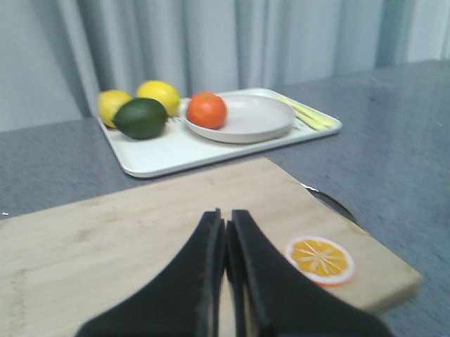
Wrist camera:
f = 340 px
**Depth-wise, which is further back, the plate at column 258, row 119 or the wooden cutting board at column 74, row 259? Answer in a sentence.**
Of the plate at column 258, row 119 and the wooden cutting board at column 74, row 259, the more remote from the camera is the plate.

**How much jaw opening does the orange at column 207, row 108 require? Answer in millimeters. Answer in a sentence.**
The physical width of the orange at column 207, row 108 comes out to 67 millimetres.

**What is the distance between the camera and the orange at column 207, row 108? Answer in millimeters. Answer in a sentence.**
The orange at column 207, row 108 sits 566 millimetres from the camera.

